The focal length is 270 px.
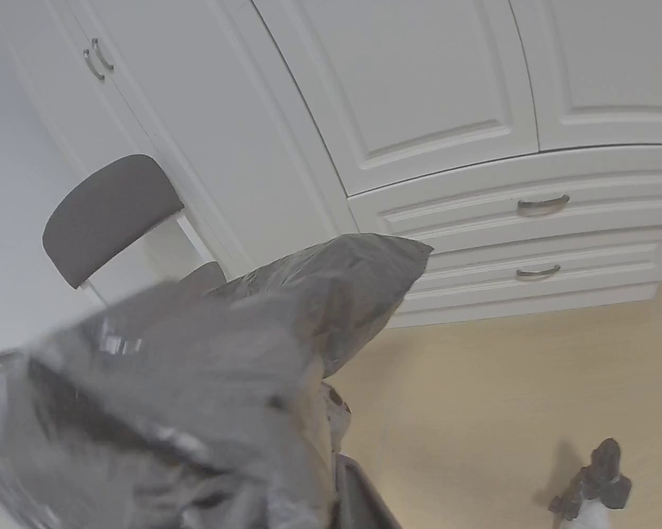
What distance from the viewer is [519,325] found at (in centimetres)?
65.8

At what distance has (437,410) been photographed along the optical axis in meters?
0.57

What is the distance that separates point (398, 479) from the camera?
1.527 ft

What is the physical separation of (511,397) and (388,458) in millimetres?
319

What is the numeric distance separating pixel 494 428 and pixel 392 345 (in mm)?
373

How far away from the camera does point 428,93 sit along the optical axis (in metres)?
0.45

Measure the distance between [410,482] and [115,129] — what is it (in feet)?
3.72

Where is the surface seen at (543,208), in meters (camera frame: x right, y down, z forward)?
(0.427, -0.130, 0.483)

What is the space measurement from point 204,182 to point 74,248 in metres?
0.38

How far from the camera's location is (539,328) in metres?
0.62

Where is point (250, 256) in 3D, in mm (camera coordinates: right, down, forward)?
(-231, -26, 786)

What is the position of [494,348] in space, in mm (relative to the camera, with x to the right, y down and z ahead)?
(432, 204, 637)

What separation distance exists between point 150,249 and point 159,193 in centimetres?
33.9

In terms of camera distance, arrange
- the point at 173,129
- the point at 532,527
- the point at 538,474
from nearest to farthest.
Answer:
the point at 532,527
the point at 538,474
the point at 173,129

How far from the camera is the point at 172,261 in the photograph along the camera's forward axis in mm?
872

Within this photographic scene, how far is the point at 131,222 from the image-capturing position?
0.61 m

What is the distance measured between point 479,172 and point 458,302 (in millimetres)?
355

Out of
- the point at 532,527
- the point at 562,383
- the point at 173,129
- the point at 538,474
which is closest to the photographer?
the point at 532,527

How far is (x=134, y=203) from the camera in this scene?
23.79 inches

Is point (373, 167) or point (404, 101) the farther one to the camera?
point (373, 167)

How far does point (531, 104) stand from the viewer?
402 mm

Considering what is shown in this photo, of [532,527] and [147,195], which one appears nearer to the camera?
[532,527]
